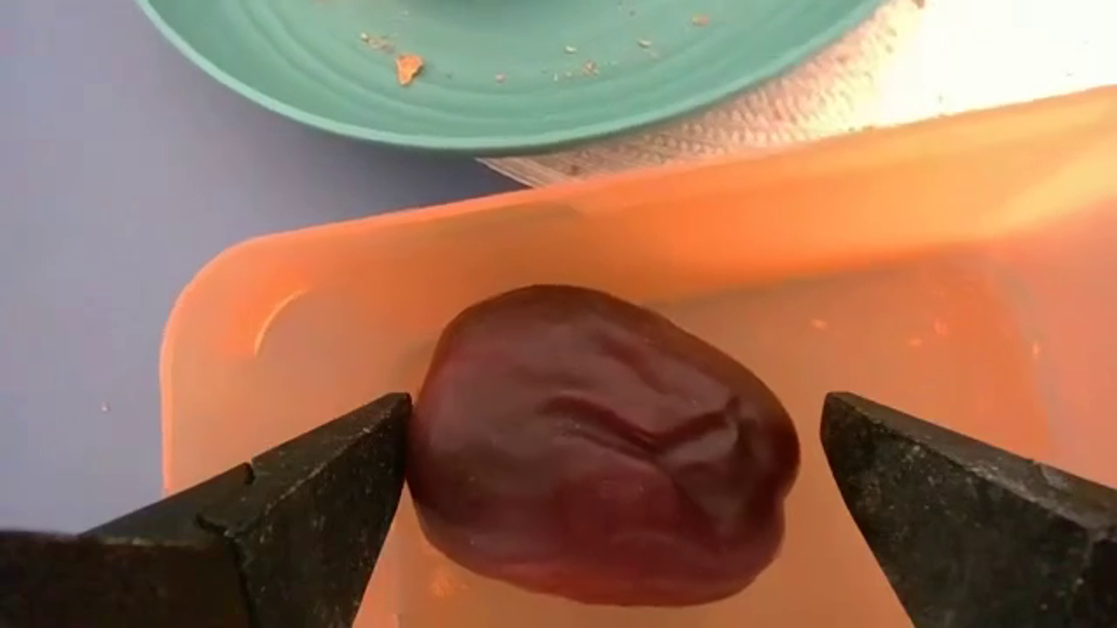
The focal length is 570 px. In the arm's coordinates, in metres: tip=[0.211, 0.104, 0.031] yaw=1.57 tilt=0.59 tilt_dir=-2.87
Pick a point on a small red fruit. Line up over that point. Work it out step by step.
Small red fruit: at (601, 443)
Where the gripper would land: (616, 413)
Offset right in the image ≈ -0.001 m
Offset up in the image ≈ -0.005 m
Image right, in the arm's axes = (cos(yaw), sin(yaw)) = (cos(1.57), sin(1.57)) = (0.001, 1.000)
Image up, in the arm's axes = (-sin(yaw), cos(yaw)) = (-1.000, 0.001)
Move = offset right × image right + offset up × image up = -0.001 × (0.001, 1.000) + (-0.005) × (-1.000, 0.001) = (0.005, -0.001) m
Target = tip + move = (0.211, 0.104) + (0.005, -0.001) = (0.216, 0.103) m
Length of the move = √(0.005² + (-0.001)²) = 0.005 m
Lined up before moving (within 0.02 m)? 0.005 < 0.02, so yes
